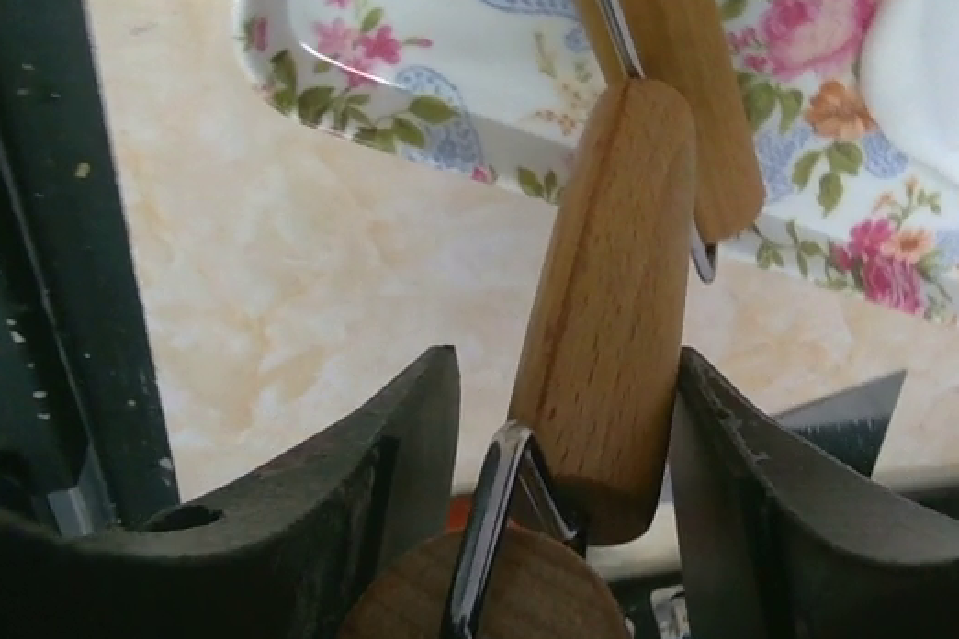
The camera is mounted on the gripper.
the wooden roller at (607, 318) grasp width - 0.025 m
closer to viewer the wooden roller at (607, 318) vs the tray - the wooden roller
